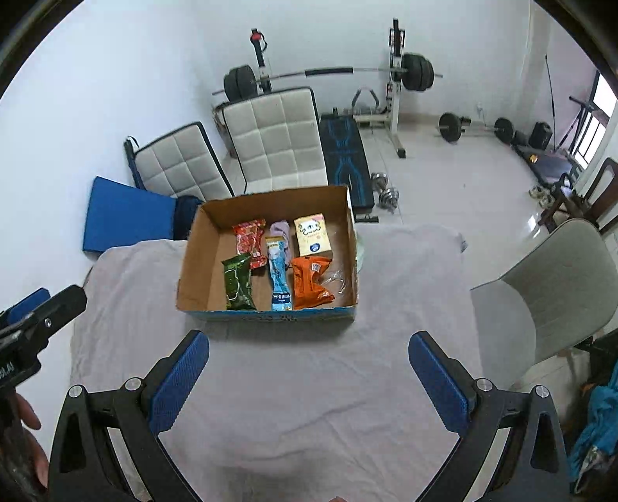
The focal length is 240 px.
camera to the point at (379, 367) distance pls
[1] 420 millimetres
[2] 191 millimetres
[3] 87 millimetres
[1] 420 millimetres
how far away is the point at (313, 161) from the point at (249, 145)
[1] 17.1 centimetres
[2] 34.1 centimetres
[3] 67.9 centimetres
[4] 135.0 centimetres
[2] 34.1 centimetres
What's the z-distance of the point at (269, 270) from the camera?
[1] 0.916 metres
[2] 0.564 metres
[2] 0.564 metres
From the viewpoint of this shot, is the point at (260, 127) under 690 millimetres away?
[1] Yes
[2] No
[2] No
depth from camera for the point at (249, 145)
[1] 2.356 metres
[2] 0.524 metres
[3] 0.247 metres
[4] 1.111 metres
[4] 1.111 metres
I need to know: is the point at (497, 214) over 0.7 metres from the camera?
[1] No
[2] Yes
[2] Yes
